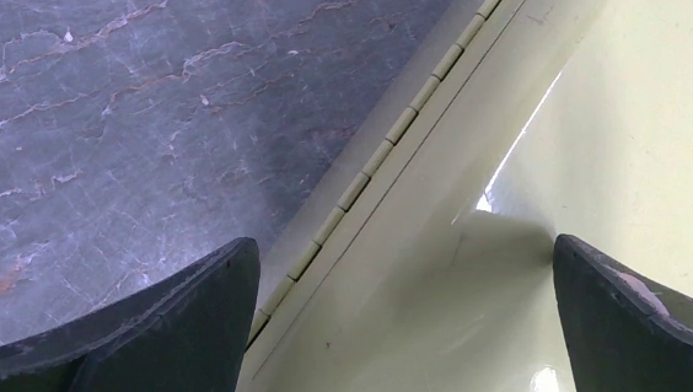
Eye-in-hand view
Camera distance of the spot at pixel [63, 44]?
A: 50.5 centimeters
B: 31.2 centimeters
B
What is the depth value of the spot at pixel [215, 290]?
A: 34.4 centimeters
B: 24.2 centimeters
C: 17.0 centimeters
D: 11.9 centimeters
D
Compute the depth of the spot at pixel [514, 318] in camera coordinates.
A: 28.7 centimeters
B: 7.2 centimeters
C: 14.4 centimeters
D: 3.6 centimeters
C
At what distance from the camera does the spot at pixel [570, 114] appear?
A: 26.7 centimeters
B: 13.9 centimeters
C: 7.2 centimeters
B
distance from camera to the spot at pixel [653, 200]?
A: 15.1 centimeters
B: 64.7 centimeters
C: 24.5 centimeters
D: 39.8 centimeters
A
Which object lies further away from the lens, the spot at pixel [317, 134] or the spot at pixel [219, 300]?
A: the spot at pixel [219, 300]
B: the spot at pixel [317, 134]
B
